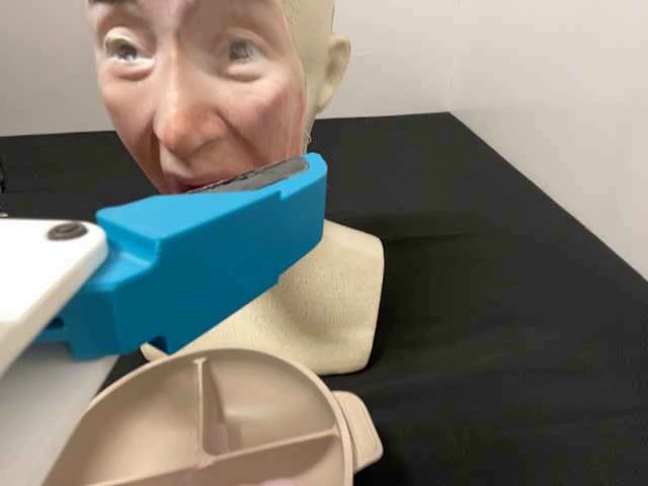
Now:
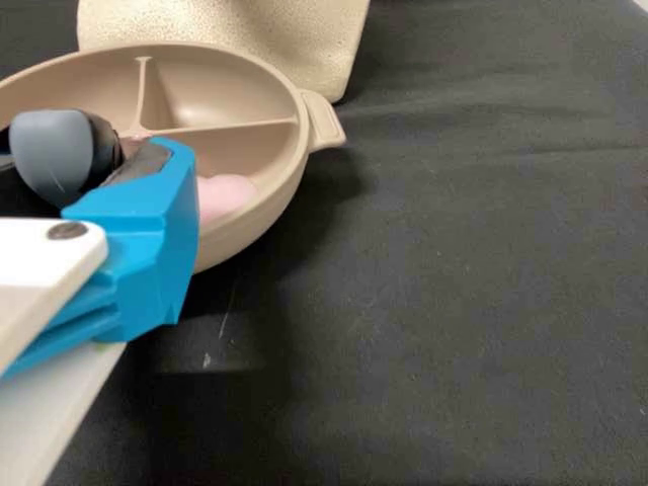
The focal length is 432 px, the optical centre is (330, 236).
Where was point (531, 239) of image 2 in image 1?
out of view
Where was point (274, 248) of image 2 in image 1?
out of view
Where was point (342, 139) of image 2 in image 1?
[380, 452]
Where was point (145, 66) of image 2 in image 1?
[202, 368]
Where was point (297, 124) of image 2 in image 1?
[338, 436]
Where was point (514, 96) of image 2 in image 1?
[518, 354]
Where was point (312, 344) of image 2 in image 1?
out of view
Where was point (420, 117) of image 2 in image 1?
[439, 383]
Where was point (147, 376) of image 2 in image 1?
out of view
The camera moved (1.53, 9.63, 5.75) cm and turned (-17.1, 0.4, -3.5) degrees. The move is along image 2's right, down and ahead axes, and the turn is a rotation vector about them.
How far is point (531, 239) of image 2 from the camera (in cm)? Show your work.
Match in image 1: out of view, so can't triangulate
Estimated depth ≈ 23.2 cm
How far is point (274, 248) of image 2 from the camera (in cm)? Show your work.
Match in image 1: out of view, so can't triangulate
Estimated depth ≈ 22.7 cm
